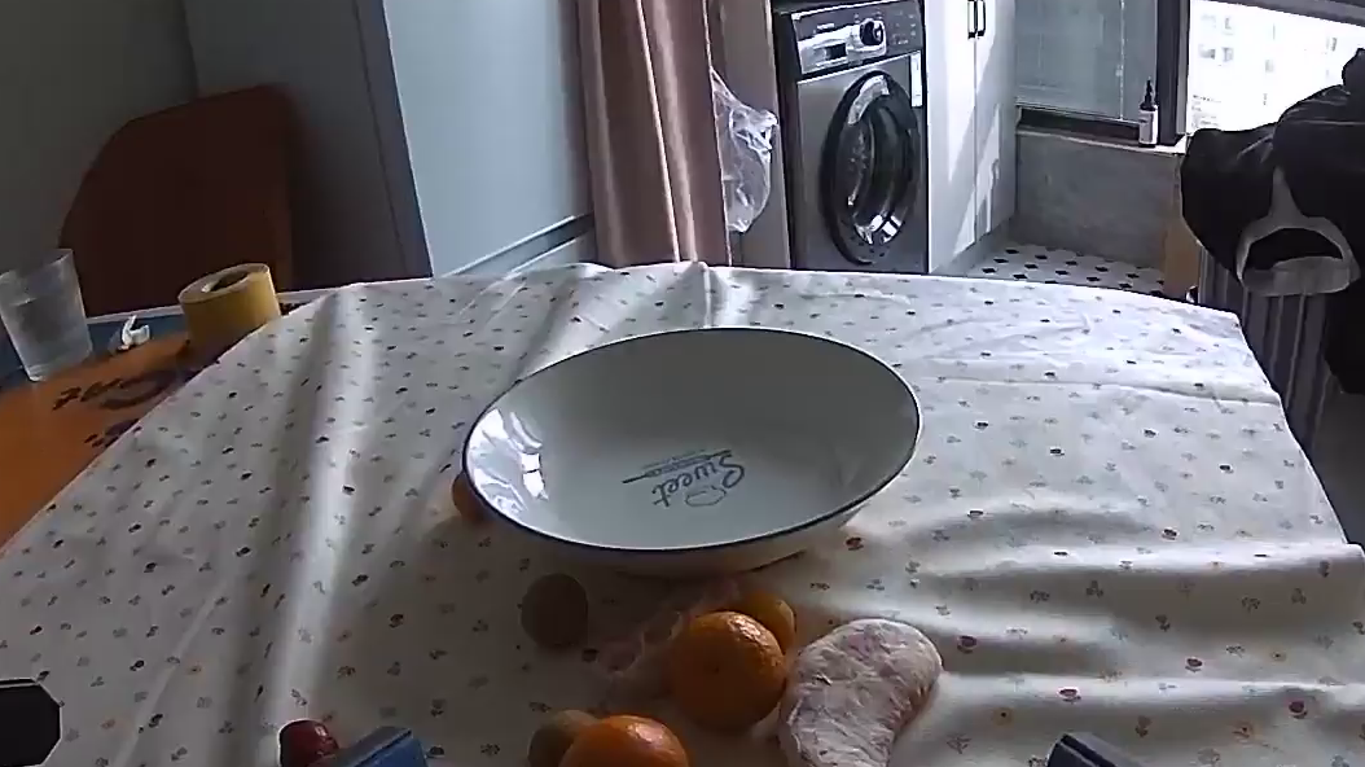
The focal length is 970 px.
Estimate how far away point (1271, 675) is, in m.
0.323
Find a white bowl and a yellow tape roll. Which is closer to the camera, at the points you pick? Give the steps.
White bowl: at (692, 448), depth ≈ 48.4 cm
Yellow tape roll: at (232, 302), depth ≈ 67.8 cm
Comparison: 48.4 < 67.8
Closer: white bowl
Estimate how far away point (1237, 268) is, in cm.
116.9
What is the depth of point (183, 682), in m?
0.367
